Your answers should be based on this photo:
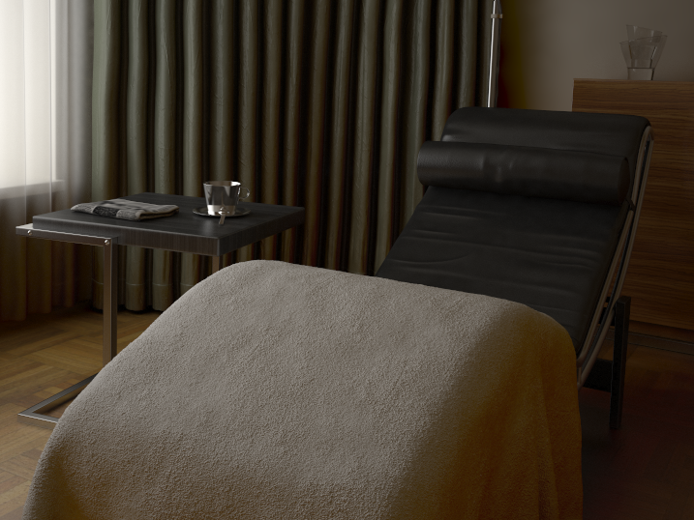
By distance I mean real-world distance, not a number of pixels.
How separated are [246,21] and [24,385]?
1.43m

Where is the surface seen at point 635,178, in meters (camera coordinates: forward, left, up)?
(2.32, -0.77, 0.22)

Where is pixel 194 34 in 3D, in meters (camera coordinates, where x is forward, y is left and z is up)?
(2.90, 0.53, 0.78)

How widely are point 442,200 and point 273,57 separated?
3.18ft

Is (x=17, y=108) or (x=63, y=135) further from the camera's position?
(x=63, y=135)

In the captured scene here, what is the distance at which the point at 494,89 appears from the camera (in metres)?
2.79

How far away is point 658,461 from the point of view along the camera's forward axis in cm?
212

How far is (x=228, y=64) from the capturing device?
2960 millimetres

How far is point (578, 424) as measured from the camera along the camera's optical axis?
1.73m

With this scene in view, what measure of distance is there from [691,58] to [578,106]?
1.84ft

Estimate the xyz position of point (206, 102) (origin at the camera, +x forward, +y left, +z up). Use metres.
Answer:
(3.03, 0.51, 0.57)

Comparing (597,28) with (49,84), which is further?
(597,28)

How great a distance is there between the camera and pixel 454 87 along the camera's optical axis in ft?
10.8

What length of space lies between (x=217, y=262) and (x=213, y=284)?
899 millimetres

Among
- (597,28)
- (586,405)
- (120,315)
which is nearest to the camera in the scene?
(586,405)

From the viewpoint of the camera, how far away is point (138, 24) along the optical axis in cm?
285

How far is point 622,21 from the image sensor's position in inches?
127

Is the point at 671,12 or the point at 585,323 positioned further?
the point at 671,12

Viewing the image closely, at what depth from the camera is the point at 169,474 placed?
4.07 feet

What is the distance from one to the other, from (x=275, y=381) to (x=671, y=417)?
1.46m

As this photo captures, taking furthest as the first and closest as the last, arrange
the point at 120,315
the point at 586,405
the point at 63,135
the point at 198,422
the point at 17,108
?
1. the point at 120,315
2. the point at 63,135
3. the point at 17,108
4. the point at 586,405
5. the point at 198,422

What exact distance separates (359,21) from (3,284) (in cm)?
158

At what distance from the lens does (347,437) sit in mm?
1205
